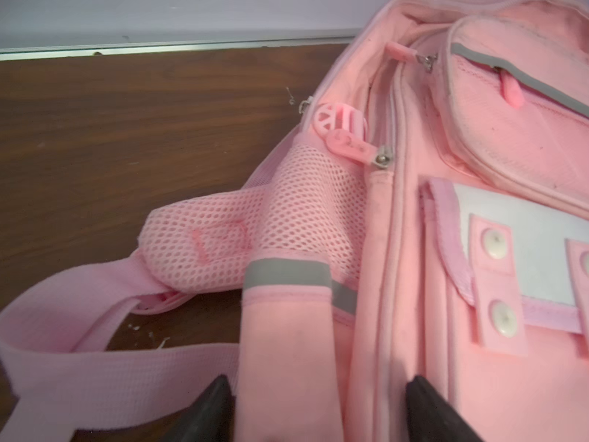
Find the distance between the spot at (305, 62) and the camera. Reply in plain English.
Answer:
Its depth is about 23.4 centimeters.
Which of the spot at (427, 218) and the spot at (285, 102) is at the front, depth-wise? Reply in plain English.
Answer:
The spot at (427, 218), by the look of it.
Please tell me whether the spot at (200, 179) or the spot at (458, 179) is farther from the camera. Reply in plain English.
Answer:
The spot at (200, 179), by depth.
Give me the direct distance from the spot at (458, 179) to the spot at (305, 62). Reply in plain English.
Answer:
Around 18.0 centimeters, point to point.
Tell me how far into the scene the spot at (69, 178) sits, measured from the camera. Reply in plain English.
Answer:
14.7 centimeters from the camera.
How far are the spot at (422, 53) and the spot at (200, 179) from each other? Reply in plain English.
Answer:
Just about 16.1 centimeters.
